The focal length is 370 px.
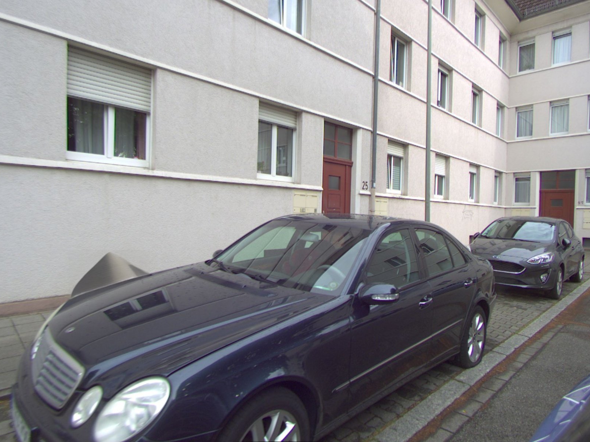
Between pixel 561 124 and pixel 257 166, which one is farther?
pixel 561 124

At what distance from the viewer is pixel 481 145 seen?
1520 centimetres

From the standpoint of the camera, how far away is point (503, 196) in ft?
57.6

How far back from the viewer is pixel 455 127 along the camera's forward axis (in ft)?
43.7

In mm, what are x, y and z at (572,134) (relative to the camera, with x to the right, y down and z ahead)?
(11870, -3569, 16139)

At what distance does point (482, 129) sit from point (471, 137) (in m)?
1.32

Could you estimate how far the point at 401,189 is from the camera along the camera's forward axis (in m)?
11.2

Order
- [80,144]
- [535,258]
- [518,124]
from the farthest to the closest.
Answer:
[518,124] → [535,258] → [80,144]

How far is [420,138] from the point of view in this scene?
452 inches

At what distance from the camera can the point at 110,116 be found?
520 cm

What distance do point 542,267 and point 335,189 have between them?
433 cm

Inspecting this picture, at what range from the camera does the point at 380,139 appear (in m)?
9.91

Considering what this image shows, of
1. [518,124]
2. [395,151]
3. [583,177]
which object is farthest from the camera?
[518,124]

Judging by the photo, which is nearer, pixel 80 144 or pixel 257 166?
pixel 80 144

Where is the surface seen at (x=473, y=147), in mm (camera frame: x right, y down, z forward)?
(6984, -2785, 14594)

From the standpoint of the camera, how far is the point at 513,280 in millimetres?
6772

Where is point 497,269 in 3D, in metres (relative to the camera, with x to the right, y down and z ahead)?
(3.77, 0.87, 6.98)

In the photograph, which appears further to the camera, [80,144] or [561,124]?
[561,124]

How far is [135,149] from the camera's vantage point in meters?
5.88

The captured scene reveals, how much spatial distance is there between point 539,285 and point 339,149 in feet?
17.3

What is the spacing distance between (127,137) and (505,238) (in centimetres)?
729

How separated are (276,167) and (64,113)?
3.81 metres

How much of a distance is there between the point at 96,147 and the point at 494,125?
53.3 ft
